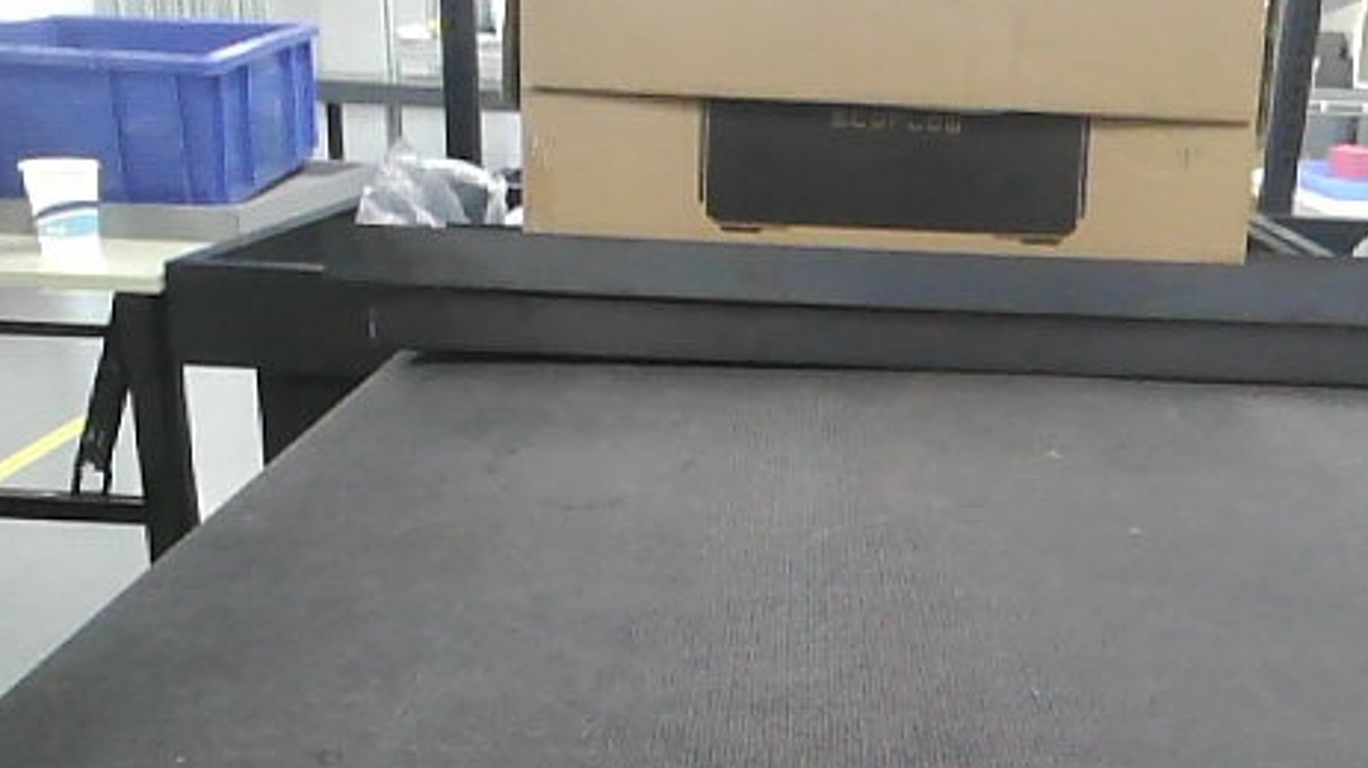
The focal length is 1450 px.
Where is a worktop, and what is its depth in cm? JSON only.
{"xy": [36, 255], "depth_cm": 143.9}
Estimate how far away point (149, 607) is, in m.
0.58
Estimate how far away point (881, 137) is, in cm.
97.2
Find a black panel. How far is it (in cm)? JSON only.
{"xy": [890, 160], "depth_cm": 97.7}
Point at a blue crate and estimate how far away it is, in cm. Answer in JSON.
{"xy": [125, 90], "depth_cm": 147.4}
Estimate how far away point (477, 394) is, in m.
0.87
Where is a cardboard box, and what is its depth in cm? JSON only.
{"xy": [890, 66], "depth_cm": 95.9}
